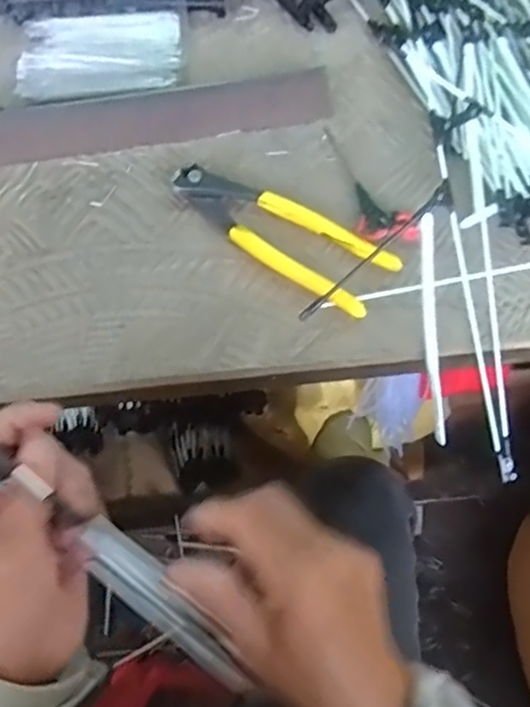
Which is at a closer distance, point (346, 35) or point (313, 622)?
point (313, 622)

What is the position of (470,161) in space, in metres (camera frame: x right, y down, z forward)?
(0.138, -0.129, 0.416)

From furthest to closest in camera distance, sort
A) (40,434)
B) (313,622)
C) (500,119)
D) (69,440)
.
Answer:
(69,440) > (500,119) > (40,434) > (313,622)

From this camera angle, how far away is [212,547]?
0.297 metres

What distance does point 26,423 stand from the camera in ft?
1.013

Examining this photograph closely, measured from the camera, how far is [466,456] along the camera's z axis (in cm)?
118.7

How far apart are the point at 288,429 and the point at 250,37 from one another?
64.3cm

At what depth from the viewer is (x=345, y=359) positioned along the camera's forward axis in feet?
1.301

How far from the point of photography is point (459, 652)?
1.027 meters

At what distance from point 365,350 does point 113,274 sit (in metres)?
0.173

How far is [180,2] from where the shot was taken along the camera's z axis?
506 mm

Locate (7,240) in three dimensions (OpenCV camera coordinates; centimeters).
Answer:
(-17.6, -7.8, 43.7)

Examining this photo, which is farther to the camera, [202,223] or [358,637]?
[202,223]

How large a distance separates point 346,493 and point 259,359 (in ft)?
0.719

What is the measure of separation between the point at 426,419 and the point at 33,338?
84.7 centimetres

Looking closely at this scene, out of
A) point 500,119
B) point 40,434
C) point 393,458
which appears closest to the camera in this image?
point 40,434

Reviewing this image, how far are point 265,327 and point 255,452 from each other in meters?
0.695

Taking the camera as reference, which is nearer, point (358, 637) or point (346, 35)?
point (358, 637)

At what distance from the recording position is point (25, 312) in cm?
41.0

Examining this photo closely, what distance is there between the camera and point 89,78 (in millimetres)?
489

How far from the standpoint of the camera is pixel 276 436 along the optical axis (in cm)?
104.1

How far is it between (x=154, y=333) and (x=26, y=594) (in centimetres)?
17.1

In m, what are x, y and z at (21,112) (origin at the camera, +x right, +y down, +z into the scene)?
(-0.181, -0.180, 0.474)
